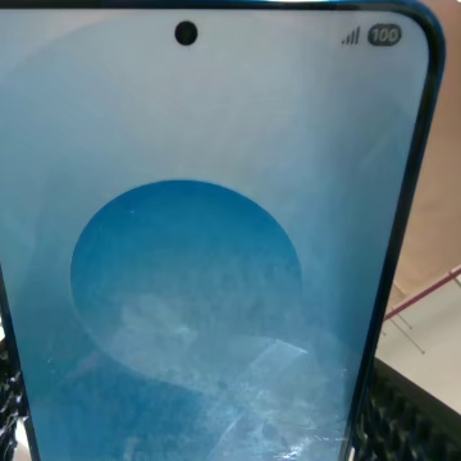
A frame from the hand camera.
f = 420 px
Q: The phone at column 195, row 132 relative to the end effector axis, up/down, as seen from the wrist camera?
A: Up by 56 millimetres.
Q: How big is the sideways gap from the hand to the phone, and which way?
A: Right by 2 millimetres.
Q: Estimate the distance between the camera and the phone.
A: 69 millimetres.
